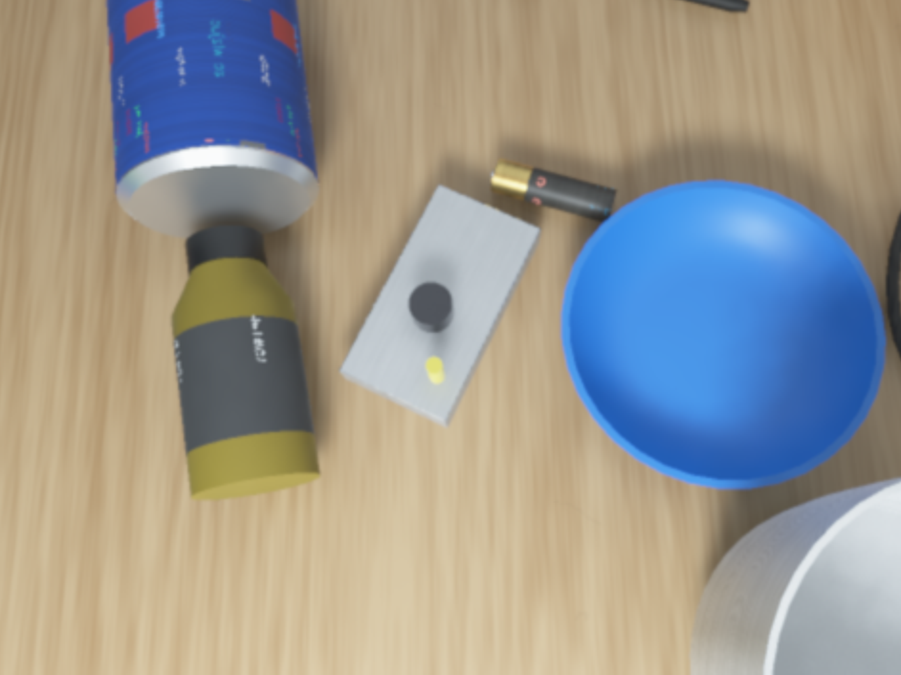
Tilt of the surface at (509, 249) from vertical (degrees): 90
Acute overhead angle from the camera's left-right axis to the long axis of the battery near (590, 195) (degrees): 18
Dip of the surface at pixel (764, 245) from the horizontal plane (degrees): 36
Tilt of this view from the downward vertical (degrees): 15
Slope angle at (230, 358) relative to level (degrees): 7
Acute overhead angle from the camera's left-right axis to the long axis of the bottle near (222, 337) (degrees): 79
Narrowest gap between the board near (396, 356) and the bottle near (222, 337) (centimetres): 1.3
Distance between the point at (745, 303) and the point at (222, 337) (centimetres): 20.1
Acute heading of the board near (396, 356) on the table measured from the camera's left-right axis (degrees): 64
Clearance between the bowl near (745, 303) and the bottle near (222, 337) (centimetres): 9.7
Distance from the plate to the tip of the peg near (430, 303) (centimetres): 1.2
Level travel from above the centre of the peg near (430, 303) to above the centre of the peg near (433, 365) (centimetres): 2.5
